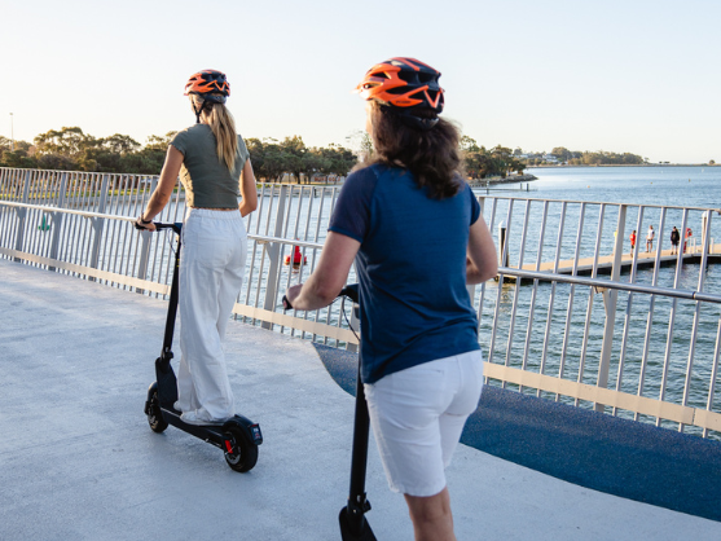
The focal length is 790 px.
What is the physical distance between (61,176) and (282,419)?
869 centimetres

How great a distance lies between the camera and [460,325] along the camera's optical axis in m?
2.10

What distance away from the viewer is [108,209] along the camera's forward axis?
37.2 feet

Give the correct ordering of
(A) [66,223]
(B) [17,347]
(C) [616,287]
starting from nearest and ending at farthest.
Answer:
(C) [616,287] < (B) [17,347] < (A) [66,223]

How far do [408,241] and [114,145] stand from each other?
67.5 metres

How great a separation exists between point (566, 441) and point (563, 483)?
67cm

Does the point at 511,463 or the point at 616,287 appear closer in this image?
the point at 511,463

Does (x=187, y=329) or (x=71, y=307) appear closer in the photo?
(x=187, y=329)

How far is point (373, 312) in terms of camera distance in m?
2.11

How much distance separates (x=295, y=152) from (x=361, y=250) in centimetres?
4892

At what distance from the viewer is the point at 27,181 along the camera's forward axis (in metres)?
12.7

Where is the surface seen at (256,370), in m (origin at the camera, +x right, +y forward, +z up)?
(-0.78, 5.96, -0.76)

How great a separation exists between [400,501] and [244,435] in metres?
0.82

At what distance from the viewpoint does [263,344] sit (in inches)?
271

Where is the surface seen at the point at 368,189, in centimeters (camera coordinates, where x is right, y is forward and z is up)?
(2, 202, 21)

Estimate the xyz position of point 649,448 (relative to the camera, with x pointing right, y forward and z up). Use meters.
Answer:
(1.67, 4.50, -1.03)

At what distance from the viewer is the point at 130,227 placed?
9969 mm

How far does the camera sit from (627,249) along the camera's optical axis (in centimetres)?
3370

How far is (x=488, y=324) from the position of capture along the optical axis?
47.4 ft

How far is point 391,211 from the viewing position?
6.62 feet

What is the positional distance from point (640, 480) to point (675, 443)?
0.74 meters

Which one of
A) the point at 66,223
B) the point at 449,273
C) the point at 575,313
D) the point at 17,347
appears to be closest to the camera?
the point at 449,273
